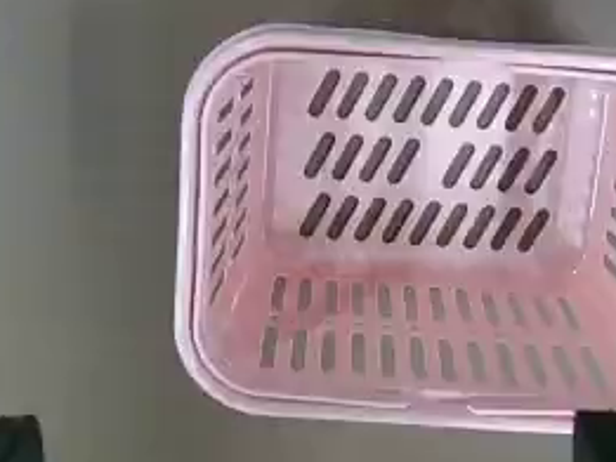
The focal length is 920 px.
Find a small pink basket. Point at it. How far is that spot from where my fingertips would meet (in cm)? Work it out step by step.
Where the fingertips would meet: pixel (316, 418), depth ~ 15.6 cm
Small pink basket: pixel (444, 234), depth ~ 61.3 cm
Forward = object depth - fingertip depth = 61.3 - 15.6 = 45.7 cm
Right of the fingertips ~ 6.1 cm
Down from the fingertips ~ 3.7 cm
Total distance = sqrt(forward**2 + right**2 + down**2) = sqrt(45.7**2 + 6.1**2 + 3.7**2) = 46.3 cm
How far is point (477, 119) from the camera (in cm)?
59.8
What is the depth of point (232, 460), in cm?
64.2
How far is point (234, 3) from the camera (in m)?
0.580
